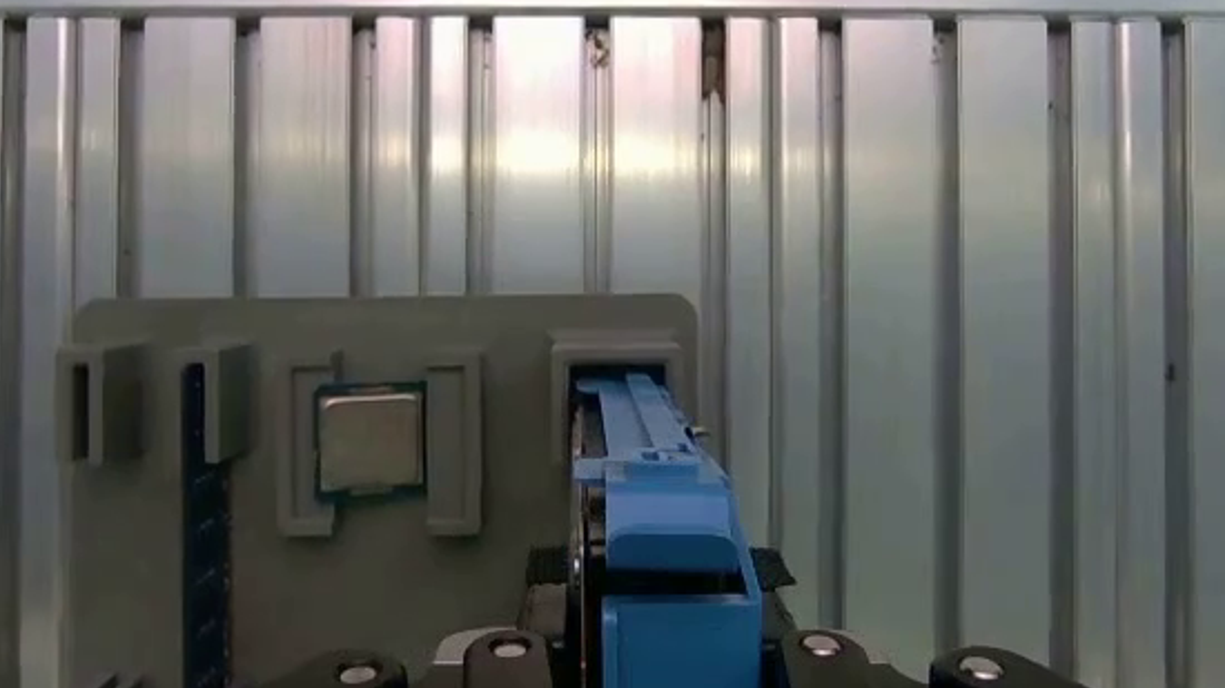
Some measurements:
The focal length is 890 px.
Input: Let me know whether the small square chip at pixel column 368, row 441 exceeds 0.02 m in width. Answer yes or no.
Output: yes
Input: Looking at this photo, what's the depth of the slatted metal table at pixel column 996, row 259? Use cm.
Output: I'd say 30.3 cm.
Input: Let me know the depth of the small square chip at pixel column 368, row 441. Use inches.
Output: Close to 11.0 in.
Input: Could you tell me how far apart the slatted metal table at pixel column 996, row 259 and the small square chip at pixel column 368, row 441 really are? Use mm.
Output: Close to 219 mm.
